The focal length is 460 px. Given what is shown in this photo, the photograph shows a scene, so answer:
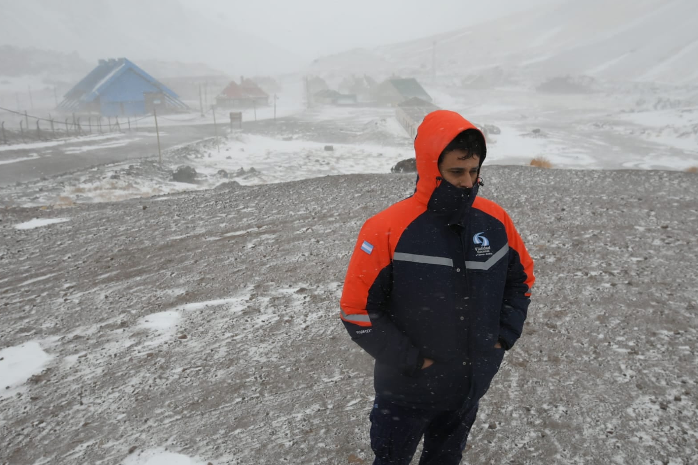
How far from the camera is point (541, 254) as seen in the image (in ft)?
19.3

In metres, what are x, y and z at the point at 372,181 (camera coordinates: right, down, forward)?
(0.49, -1.08, 9.59)

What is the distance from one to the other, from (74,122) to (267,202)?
39681 mm

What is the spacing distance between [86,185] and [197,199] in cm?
865

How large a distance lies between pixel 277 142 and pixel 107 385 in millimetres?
30583

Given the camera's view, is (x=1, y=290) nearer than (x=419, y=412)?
No

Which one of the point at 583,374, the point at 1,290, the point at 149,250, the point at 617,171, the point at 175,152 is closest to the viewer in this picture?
the point at 583,374

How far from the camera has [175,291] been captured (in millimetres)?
5245

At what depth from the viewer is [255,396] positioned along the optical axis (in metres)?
3.46

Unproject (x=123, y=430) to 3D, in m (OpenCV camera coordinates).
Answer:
(-1.57, 1.38, 3.16)

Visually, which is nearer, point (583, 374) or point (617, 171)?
point (583, 374)

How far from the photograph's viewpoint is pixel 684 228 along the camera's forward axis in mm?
6662

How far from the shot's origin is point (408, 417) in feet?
6.45

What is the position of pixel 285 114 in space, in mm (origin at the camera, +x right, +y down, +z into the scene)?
(-7943, -14643, 56656)

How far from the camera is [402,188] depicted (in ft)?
29.5

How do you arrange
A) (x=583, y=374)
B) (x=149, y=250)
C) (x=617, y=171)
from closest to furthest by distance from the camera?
(x=583, y=374)
(x=149, y=250)
(x=617, y=171)

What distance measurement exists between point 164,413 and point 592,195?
7.95 m

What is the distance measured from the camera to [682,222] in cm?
689

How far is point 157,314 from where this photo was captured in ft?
15.5

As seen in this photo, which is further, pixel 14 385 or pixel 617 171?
pixel 617 171

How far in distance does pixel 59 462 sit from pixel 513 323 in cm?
293

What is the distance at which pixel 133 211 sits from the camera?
8290 mm

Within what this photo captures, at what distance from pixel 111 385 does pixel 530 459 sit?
315 cm
